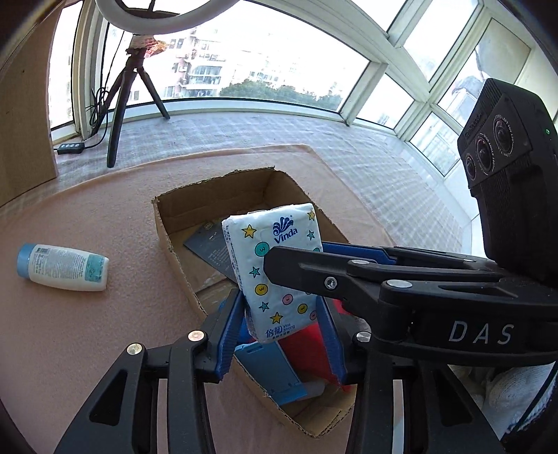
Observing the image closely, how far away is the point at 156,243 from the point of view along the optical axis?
221 mm

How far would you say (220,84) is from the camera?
1.426ft

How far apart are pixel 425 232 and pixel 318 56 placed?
2.058 ft

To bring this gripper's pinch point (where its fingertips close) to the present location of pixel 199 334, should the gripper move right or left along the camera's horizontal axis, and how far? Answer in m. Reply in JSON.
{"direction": "left", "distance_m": 0.032}

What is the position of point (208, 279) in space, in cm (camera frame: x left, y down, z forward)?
(7.6, 4.5, 21.5)

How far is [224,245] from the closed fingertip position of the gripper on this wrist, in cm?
13.4

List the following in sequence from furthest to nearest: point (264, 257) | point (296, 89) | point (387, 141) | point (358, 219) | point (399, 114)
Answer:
point (399, 114) > point (387, 141) > point (296, 89) > point (358, 219) > point (264, 257)

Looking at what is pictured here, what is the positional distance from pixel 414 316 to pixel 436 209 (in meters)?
0.873

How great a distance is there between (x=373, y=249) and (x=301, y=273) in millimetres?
60

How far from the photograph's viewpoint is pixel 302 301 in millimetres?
117

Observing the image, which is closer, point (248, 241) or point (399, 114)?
point (248, 241)

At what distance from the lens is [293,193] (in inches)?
10.72

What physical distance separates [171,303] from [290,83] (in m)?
0.667

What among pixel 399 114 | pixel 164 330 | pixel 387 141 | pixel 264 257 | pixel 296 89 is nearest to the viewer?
pixel 264 257

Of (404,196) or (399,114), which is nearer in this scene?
(404,196)

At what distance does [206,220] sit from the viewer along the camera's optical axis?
25.6 centimetres

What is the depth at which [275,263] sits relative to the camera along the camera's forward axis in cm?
10.0

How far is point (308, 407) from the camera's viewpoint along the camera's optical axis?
16.7 cm

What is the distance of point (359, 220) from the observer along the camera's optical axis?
0.391 m

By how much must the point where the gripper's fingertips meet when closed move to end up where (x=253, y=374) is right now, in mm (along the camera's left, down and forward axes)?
(22, 77, 19)

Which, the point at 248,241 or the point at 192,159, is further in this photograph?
the point at 192,159

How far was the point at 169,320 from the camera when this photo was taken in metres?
0.181

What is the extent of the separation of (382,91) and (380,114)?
7.55 inches

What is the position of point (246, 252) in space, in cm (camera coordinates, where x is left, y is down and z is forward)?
(1.7, 0.8, 10.8)

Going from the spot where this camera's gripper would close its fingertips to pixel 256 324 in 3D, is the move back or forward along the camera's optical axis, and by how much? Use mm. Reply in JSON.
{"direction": "back", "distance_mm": 23}

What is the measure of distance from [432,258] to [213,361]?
124mm

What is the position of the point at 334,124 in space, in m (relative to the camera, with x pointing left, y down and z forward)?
(-0.208, -0.431, 0.723)
